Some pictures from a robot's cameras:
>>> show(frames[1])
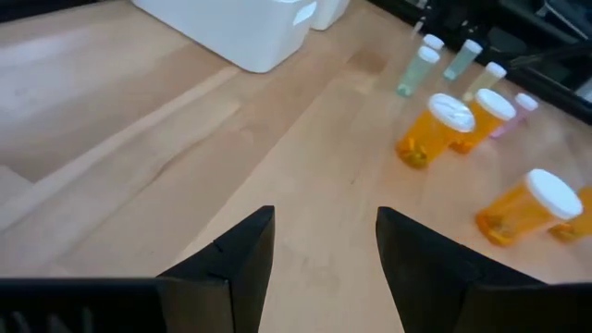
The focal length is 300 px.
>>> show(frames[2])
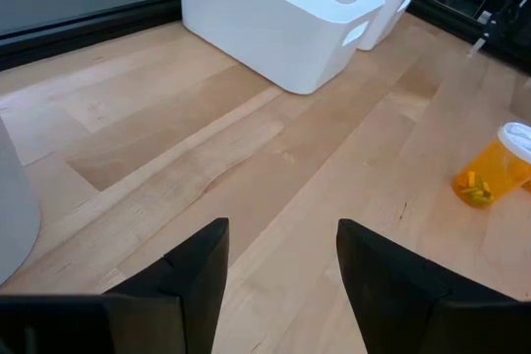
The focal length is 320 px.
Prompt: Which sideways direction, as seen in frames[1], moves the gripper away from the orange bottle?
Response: left

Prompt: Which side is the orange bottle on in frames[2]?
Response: right

